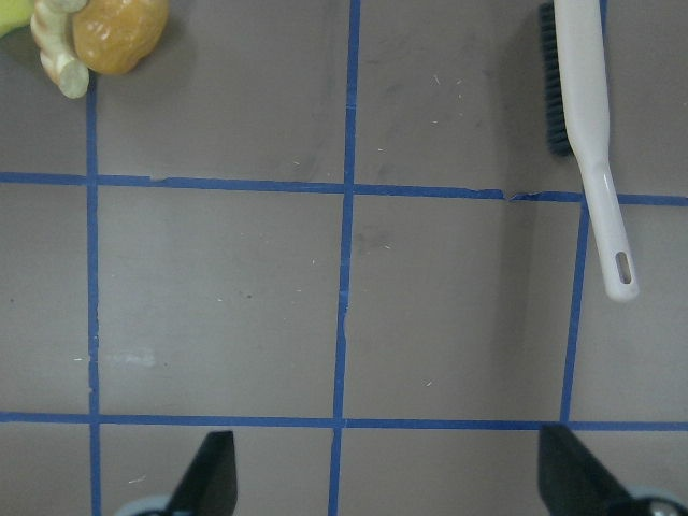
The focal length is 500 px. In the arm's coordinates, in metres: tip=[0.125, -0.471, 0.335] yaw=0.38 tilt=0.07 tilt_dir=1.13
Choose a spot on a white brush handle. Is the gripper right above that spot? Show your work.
White brush handle: at (578, 20)
Spot straight below the gripper: (343, 300)
Error right in the picture ~ 0.204 m
Error up in the picture ~ 0.242 m
Picture right, in the arm's axes = (cos(yaw), sin(yaw)) = (cos(0.38), sin(0.38)) = (0.929, 0.371)
Picture up, in the arm's axes = (-sin(yaw), cos(yaw)) = (-0.371, 0.929)
Move = error right * picture right + error up * picture up = 0.204 * (0.929, 0.371) + 0.242 * (-0.371, 0.929) = (0.100, 0.301) m
Target = tip + move = (0.125, -0.471) + (0.100, 0.301) = (0.225, -0.170) m
Length of the move = sqrt(0.100**2 + 0.301**2) = 0.317 m
Lined up (within 0.02 m)? 0.317 >= 0.02, so no
